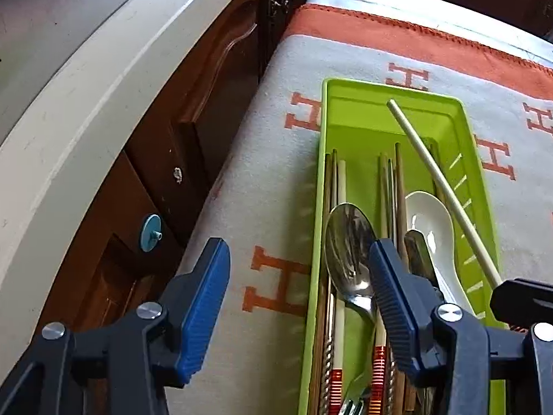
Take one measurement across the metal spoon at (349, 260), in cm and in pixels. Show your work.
Real size ≈ 6.4 cm
Endpoints: (349, 306), (351, 204)
Size in the image = √((351 - 349)² + (306 - 204)²) = 102 px
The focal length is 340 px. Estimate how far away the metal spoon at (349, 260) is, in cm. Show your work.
Distance = focal length × real size / size in the image = 340 × 6.4 / 102 = 21.3 cm
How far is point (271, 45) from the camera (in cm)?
54.5
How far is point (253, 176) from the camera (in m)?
0.252
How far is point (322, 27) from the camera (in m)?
0.374
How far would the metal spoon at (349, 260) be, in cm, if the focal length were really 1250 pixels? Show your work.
Distance = focal length × real size / size in the image = 1250 × 6.4 / 102 = 78.4 cm
